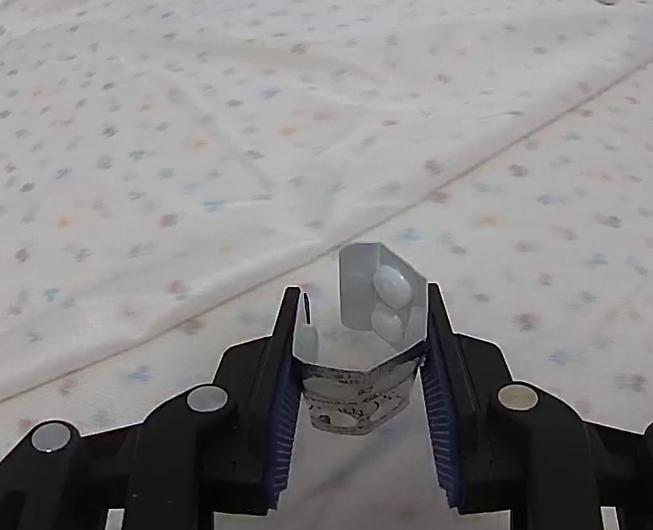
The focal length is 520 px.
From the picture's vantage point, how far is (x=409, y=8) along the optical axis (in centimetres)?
34.4

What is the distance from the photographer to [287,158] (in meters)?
0.249

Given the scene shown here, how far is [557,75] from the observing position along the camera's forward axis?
27.5 cm

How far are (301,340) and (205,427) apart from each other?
0.108 ft

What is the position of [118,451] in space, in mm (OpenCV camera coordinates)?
(-33, 31, 75)

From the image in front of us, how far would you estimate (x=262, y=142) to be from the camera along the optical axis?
0.256m

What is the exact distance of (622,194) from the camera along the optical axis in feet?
0.788

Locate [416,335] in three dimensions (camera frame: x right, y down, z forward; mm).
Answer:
(19, 15, 108)

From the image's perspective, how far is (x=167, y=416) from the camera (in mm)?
76

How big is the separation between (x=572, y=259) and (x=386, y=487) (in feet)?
0.424

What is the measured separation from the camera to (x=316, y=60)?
289mm

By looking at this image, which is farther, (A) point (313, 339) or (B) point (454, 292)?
(B) point (454, 292)

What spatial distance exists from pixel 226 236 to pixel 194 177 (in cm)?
4.3

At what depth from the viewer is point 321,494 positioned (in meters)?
0.163

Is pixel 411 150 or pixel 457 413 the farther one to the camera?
pixel 411 150

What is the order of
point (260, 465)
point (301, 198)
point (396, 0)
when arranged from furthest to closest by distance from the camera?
point (396, 0)
point (301, 198)
point (260, 465)

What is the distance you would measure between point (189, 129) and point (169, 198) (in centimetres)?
5.0
